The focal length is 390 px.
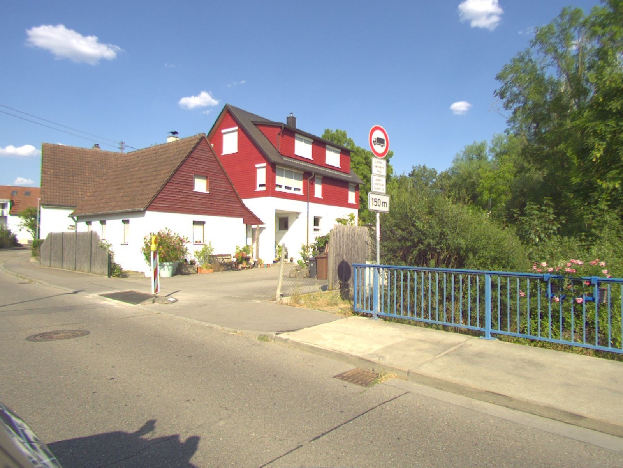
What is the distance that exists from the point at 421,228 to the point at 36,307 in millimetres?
9552

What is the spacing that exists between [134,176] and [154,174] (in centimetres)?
220

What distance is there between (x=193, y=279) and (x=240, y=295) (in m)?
7.27

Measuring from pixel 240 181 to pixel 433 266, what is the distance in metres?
20.3

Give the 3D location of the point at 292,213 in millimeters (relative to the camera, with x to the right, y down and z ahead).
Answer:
(-1227, -1326, 25962)

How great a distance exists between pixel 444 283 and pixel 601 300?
116 inches

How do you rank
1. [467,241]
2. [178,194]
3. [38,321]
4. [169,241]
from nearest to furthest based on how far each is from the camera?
[467,241] < [38,321] < [169,241] < [178,194]

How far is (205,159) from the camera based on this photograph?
20808 mm

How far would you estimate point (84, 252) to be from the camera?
709 inches

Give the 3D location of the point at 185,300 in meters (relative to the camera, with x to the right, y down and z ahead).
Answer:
(-3.41, 1.74, 10.66)

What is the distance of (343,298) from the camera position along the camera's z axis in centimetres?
1085

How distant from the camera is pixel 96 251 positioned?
17091mm

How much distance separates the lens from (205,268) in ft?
66.6

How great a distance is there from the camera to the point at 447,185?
737 centimetres

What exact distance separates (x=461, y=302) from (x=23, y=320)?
9.23 metres

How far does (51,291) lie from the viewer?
13.9 m

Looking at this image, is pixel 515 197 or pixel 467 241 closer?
pixel 467 241

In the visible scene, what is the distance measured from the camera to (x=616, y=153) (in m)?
11.6

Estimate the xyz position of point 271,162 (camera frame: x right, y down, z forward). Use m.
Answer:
(-2.42, -4.26, 23.96)

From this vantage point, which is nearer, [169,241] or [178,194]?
[169,241]

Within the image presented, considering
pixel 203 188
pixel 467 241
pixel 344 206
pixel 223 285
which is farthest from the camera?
pixel 344 206

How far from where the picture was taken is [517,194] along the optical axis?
2971 centimetres

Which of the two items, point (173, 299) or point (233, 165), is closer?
point (173, 299)
